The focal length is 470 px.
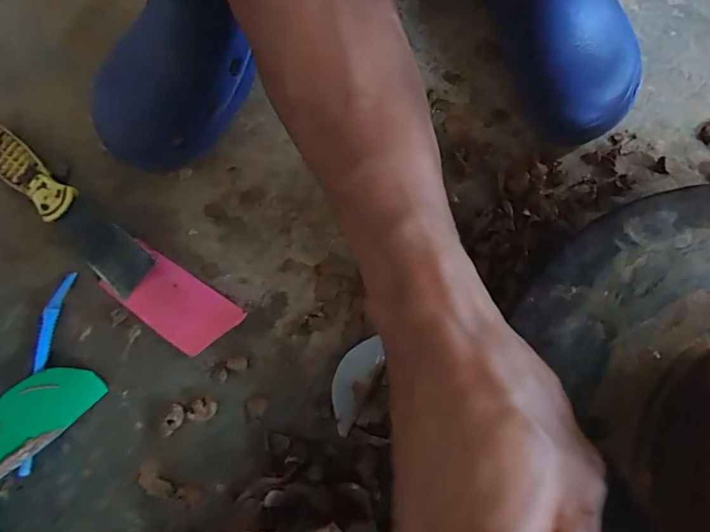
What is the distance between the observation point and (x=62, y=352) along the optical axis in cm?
37.8

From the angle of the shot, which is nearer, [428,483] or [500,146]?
[428,483]

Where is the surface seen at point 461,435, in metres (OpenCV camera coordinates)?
(0.038, 0.058, 0.164)

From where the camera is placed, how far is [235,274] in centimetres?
38.7

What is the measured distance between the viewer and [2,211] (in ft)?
1.396

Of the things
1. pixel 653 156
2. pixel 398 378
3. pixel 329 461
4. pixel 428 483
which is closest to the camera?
pixel 428 483

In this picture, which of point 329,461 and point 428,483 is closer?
point 428,483

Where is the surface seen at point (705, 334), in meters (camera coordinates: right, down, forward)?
(0.202, 0.040, 0.252)

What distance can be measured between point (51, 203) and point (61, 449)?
0.181 m

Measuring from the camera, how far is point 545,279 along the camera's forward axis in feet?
0.883

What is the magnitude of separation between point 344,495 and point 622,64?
386 mm

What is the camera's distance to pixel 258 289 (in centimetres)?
38.2

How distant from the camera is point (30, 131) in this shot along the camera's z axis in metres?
0.419

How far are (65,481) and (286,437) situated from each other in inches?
5.93

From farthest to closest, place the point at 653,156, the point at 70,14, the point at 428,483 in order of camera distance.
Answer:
the point at 70,14, the point at 653,156, the point at 428,483

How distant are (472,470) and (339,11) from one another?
20.0 cm

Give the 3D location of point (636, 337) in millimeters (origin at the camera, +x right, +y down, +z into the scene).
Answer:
(162, 41, 256)

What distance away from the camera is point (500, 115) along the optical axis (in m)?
0.399

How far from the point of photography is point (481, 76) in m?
0.413

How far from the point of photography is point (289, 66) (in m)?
0.223

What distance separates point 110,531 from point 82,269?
0.605 feet

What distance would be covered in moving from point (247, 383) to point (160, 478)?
0.263ft

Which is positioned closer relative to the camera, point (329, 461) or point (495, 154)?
point (329, 461)
